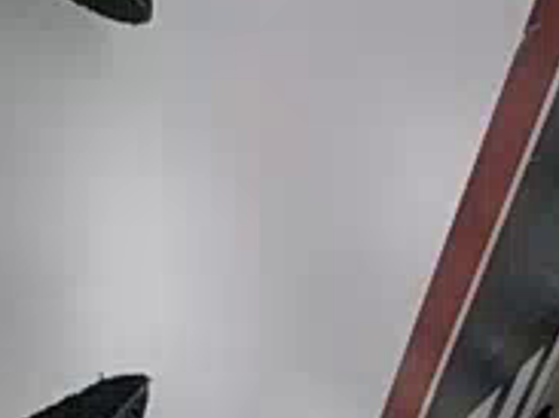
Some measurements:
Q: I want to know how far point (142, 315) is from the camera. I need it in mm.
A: Its depth is about 317 mm.
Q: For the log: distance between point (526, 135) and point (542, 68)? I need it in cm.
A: Approximately 33.0 cm.
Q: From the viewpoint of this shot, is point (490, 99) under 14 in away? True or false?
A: false
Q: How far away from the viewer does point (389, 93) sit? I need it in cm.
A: Roughly 37.6 cm.
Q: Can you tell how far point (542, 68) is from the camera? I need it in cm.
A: 257.3 cm from the camera.
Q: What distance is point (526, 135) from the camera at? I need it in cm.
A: 277.8 cm, roughly.
